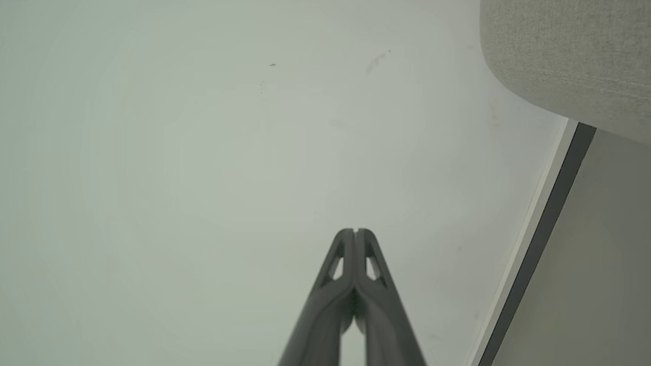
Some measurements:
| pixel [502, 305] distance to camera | 67.4 centimeters. |
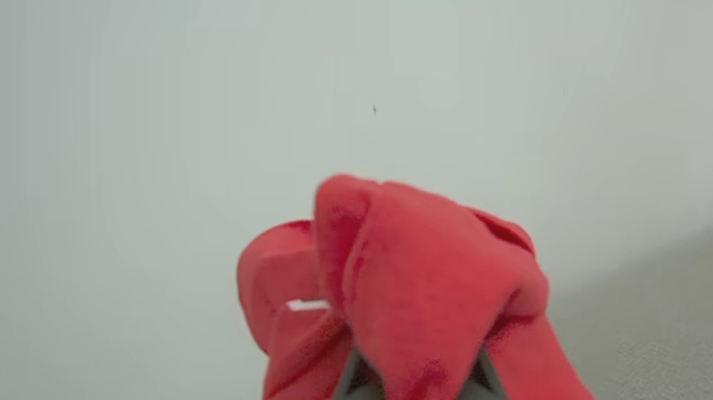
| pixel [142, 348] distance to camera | 51.9 centimeters. |
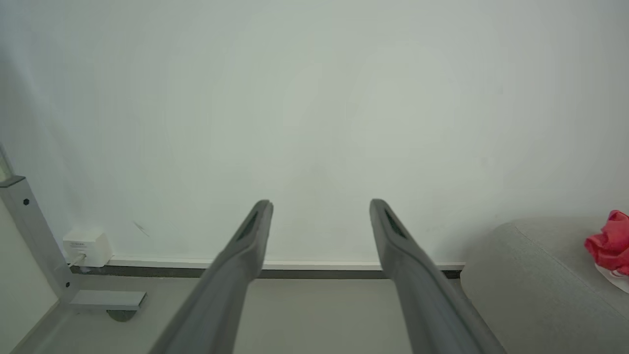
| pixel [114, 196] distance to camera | 57.4 centimeters. |
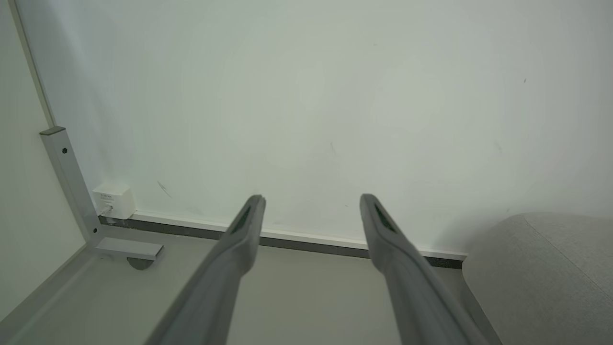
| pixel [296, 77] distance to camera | 51.3 centimeters. |
